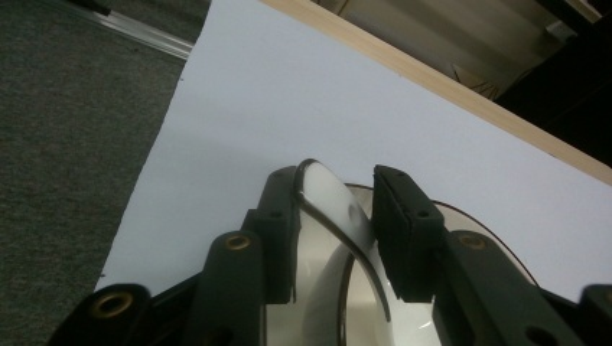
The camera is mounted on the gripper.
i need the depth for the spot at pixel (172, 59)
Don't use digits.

One hundred one centimetres.

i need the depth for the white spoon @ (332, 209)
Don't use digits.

Nine centimetres.

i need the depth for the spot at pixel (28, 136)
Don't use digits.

Seventy centimetres.

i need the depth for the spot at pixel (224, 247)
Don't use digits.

Seven centimetres.

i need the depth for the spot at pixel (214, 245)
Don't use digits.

Seven centimetres.

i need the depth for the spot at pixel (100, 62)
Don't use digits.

Eighty-eight centimetres.

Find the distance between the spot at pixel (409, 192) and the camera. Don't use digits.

Nine centimetres.

